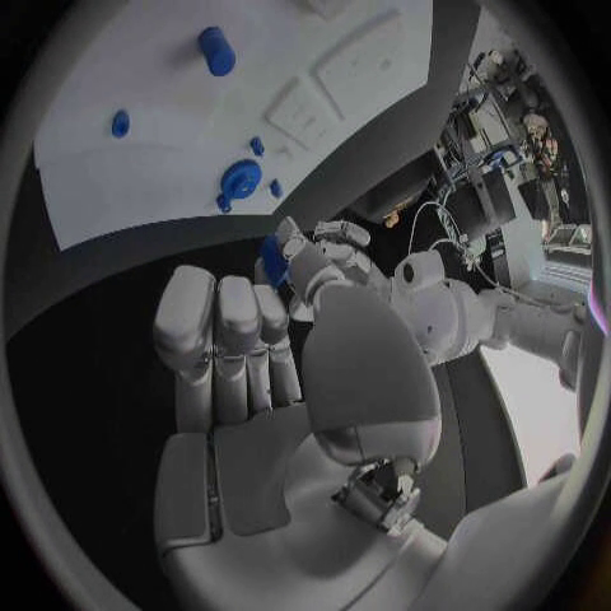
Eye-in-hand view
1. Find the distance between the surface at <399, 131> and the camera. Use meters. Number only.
0.270
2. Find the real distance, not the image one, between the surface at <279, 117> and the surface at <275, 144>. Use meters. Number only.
0.045
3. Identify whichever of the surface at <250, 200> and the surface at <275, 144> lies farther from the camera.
surface at <250, 200>
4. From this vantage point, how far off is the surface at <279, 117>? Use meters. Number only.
0.144
